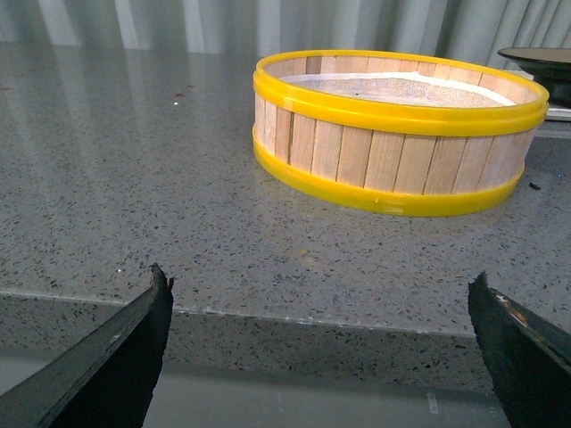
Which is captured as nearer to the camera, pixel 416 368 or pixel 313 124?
pixel 416 368

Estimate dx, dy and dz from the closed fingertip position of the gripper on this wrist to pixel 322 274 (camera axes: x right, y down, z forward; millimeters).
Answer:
(9, 5, 71)

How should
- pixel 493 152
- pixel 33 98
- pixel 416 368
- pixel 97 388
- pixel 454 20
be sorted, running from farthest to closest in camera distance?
1. pixel 454 20
2. pixel 33 98
3. pixel 493 152
4. pixel 416 368
5. pixel 97 388

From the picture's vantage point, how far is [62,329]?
163 millimetres

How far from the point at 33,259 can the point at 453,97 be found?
0.360 metres

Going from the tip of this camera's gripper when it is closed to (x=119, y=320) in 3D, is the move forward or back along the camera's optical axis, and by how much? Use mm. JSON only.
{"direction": "back", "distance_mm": 22}

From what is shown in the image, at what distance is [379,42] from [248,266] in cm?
69.4

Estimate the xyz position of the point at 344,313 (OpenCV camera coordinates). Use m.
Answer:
(0.026, 0.040, 0.153)

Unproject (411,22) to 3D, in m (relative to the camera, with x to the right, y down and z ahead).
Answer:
(0.241, -0.375, 0.673)

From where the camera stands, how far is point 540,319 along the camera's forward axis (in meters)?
0.081

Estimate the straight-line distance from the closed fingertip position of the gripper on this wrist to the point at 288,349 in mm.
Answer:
65

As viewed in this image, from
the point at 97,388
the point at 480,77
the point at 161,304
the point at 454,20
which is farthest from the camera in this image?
the point at 454,20

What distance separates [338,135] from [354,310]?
0.338 ft

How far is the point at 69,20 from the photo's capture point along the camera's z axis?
2.365 ft

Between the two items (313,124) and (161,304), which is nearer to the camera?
(161,304)

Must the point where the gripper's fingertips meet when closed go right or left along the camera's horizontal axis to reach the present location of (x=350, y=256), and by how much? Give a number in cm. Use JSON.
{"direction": "right", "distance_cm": 2.5}

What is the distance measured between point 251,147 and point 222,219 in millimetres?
115

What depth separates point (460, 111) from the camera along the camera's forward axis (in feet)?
0.619

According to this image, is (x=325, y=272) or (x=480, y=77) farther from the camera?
(x=480, y=77)

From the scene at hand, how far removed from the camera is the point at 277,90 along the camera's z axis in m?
0.223

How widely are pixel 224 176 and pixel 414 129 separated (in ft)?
0.433

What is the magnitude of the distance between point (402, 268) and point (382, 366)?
0.049 meters

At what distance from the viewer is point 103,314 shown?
6.12 inches

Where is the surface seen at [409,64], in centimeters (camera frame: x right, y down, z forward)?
(12.7, -15.8, 36.2)

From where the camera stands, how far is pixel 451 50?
0.715m

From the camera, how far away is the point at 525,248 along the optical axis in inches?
7.82

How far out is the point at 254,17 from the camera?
0.699 metres
